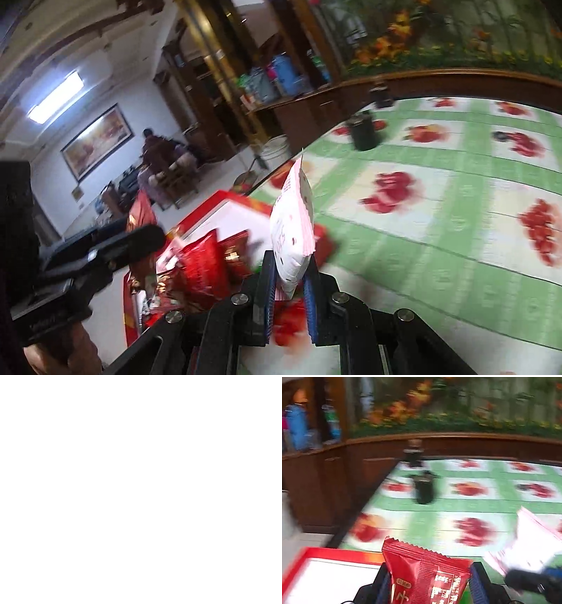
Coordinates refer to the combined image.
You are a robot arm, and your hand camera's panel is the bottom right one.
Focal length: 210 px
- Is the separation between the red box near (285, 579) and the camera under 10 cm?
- No
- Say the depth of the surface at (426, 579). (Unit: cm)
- 10.1 cm
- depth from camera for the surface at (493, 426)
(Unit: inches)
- 52.8 in
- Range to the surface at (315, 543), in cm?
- 152.9 cm
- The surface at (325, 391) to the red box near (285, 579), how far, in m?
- 1.602 m
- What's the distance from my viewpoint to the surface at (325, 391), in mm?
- 1391 mm
